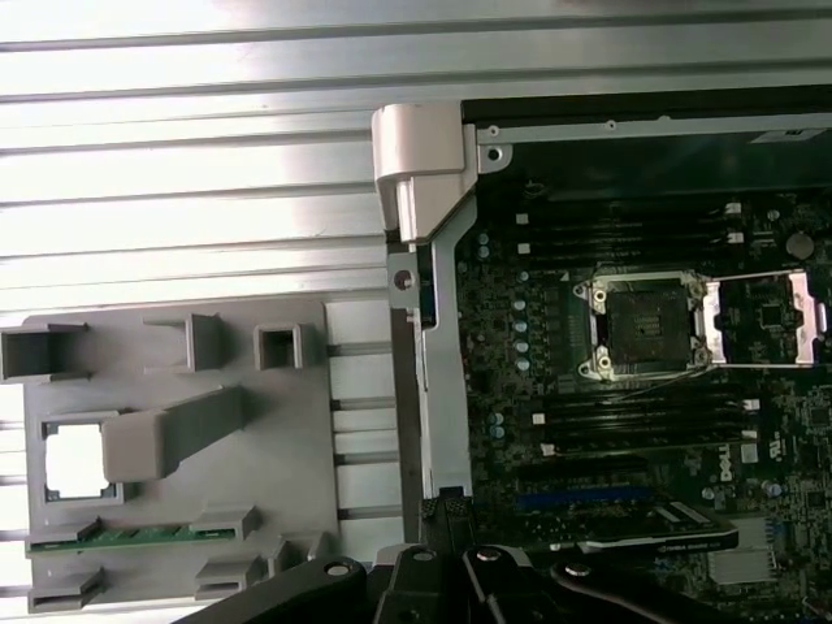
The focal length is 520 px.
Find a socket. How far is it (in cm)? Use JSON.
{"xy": [646, 326], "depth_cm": 36.1}
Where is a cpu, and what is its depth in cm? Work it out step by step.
Pixel: (77, 458)
Opposite edges: (74, 424), (78, 496)
Size in the image = sqrt((78 - 74)^2 + (496 - 424)^2) = 72 px
True size ≈ 5.0 cm
Distance = focal length * true size / size in the image = 520 * 5.0 / 72 = 36.1 cm
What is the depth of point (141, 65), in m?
0.383
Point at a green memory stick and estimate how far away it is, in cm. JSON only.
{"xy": [131, 536], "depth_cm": 34.9}
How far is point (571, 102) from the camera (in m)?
0.213
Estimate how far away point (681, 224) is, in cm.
36.3
